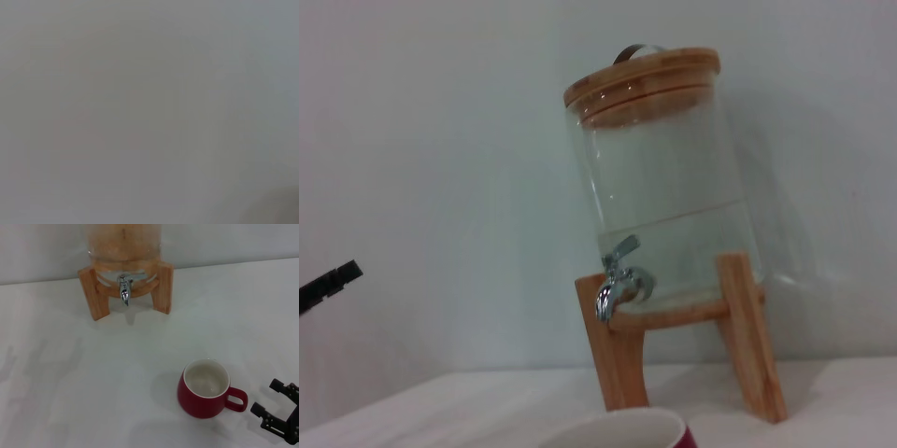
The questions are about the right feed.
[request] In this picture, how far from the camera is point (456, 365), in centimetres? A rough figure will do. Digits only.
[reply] 99
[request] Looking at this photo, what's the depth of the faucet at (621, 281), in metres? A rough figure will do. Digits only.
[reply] 0.49
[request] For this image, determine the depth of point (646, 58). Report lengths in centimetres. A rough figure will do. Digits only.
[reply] 48
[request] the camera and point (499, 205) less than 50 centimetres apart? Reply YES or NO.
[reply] NO
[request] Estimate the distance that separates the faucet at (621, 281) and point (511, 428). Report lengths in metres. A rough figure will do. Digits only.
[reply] 0.24
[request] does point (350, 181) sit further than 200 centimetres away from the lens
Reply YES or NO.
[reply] NO
